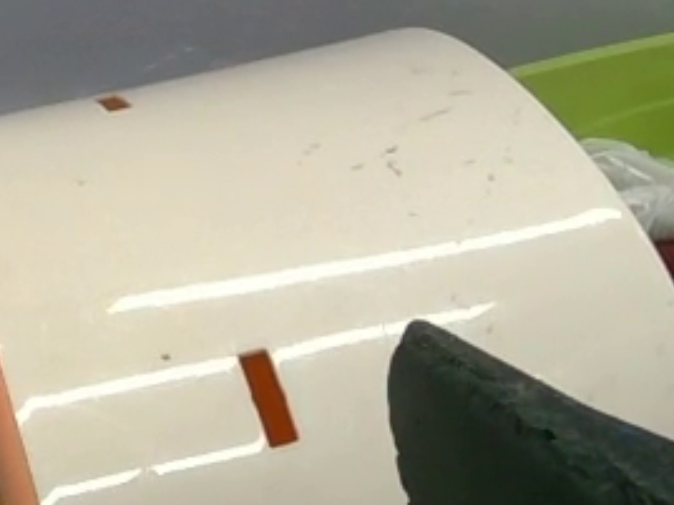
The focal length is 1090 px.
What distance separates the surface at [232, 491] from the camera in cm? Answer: 23.8 cm.
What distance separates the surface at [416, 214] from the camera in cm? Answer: 28.0 cm.
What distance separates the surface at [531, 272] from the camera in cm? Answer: 27.8 cm.
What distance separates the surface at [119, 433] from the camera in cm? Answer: 23.4 cm.
